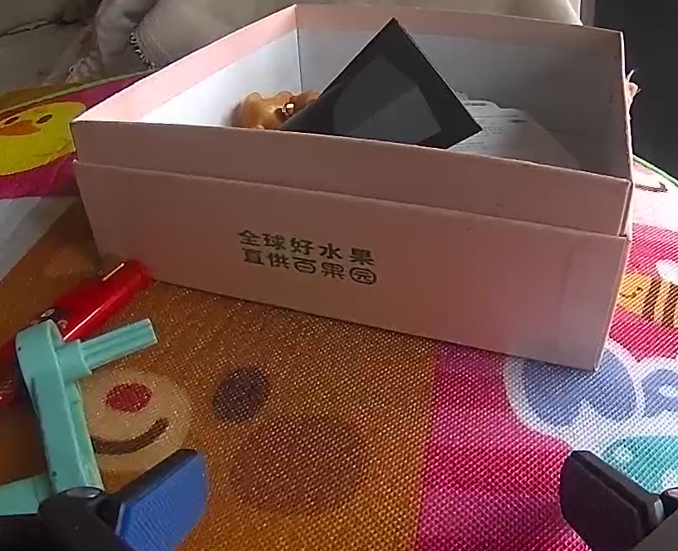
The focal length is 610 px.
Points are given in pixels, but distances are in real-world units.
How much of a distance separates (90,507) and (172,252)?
14.9 cm

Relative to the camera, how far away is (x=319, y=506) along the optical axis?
154mm

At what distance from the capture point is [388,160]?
17.2 centimetres

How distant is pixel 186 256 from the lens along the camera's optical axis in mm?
222

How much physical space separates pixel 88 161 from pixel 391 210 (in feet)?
0.39

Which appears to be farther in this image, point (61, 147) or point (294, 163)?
point (61, 147)

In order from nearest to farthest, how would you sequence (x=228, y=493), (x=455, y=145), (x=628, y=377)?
(x=228, y=493), (x=628, y=377), (x=455, y=145)

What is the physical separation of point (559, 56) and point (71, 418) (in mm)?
290

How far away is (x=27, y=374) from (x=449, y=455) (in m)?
0.12

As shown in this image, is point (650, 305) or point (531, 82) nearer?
point (650, 305)

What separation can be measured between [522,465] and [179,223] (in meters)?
0.14

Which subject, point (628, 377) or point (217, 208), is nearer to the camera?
point (628, 377)

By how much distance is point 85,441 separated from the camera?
6.30 inches

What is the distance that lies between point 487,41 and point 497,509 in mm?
260

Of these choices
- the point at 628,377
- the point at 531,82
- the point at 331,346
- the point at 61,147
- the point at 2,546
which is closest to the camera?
the point at 2,546

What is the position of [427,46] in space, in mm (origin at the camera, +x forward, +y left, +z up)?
(335, -49, 131)

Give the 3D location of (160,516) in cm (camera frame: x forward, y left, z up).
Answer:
(9.5, 3.0, -4.0)

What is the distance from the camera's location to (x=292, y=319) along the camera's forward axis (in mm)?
216

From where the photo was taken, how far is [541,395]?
0.18m

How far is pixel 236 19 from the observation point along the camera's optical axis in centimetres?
47.6

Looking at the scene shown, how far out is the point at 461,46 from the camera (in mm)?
328

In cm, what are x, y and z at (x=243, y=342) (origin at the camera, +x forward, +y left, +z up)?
(20.8, 3.2, -2.3)

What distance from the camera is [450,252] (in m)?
0.18
